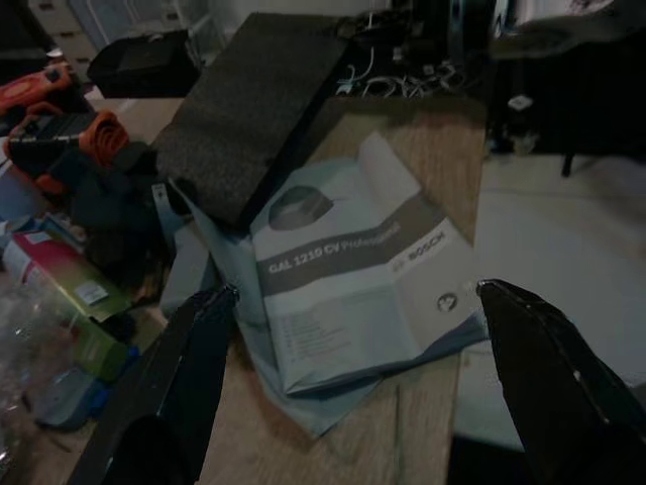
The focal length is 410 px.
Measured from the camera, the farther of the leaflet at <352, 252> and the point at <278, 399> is the leaflet at <352, 252>.
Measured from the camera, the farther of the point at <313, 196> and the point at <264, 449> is the point at <313, 196>.
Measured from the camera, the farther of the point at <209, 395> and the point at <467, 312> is the point at <467, 312>.
